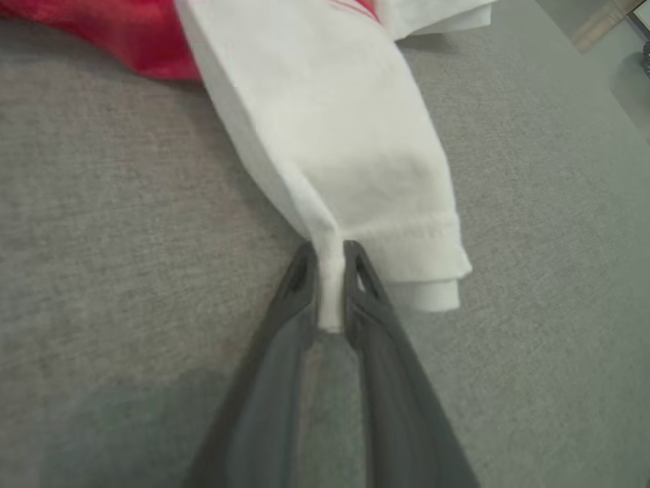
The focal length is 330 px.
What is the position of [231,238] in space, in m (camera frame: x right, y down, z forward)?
(-0.026, -0.002, 0.093)

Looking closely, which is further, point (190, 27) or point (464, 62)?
point (464, 62)

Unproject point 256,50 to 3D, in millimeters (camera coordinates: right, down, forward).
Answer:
(-19, -54, 89)

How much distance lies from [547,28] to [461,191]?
311mm

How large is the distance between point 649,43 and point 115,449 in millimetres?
3662

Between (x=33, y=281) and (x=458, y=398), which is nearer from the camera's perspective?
(x=33, y=281)

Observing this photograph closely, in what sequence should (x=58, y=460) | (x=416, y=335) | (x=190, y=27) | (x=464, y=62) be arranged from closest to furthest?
(x=58, y=460) → (x=190, y=27) → (x=416, y=335) → (x=464, y=62)

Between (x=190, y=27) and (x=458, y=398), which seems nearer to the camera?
(x=190, y=27)

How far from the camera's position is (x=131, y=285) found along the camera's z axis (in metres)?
0.078

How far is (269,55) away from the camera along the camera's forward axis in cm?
9.0

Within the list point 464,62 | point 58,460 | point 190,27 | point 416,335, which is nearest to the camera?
point 58,460

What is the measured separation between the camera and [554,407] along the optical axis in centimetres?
13.4

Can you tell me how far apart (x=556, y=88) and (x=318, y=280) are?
0.956 feet

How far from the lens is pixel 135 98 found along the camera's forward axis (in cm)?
9.5

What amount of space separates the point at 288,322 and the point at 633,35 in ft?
12.986

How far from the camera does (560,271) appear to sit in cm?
16.5

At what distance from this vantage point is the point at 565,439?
133 millimetres

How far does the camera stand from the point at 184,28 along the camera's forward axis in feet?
0.287

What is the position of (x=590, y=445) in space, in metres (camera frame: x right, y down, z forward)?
(0.115, 0.087, 0.140)

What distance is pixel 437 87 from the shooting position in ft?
0.564

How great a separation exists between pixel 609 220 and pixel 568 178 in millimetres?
44

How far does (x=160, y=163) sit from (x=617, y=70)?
2813 millimetres

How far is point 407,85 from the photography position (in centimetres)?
10.1
